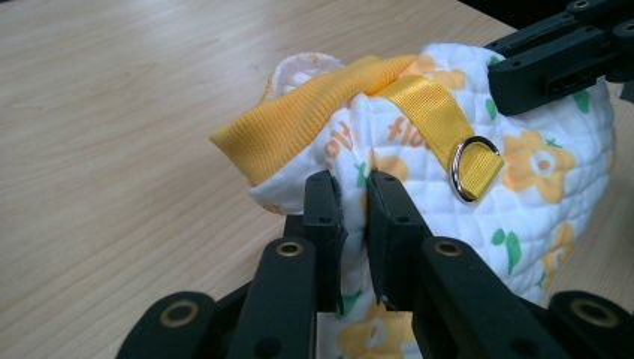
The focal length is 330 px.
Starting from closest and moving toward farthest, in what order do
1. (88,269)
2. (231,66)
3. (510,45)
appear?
1. (510,45)
2. (88,269)
3. (231,66)

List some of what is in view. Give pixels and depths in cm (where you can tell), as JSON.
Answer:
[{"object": "ribbed yellow band", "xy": [314, 121]}, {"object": "yellow strap", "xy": [435, 112], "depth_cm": 10.0}, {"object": "quilted cloth", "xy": [525, 186], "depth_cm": 11.1}]

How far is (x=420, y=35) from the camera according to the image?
385mm

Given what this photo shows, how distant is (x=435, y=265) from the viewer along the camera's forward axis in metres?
0.06

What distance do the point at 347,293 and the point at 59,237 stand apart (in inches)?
8.16

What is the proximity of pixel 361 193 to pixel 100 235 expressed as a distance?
0.636ft

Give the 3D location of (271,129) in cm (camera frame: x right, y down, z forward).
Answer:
(-1.5, -1.7, 10.9)

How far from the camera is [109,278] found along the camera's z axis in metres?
0.19

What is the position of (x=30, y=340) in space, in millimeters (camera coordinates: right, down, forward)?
(-153, 86, 172)

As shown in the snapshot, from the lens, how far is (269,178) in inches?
4.34

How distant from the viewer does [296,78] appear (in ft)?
0.41

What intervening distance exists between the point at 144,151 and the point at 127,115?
45 millimetres

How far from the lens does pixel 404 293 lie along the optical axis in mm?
76

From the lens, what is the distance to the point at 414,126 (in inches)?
3.90

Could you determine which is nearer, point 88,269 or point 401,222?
point 401,222

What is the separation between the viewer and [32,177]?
0.751ft

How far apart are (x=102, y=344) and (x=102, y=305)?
0.070ft

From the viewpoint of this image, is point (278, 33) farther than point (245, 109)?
Yes
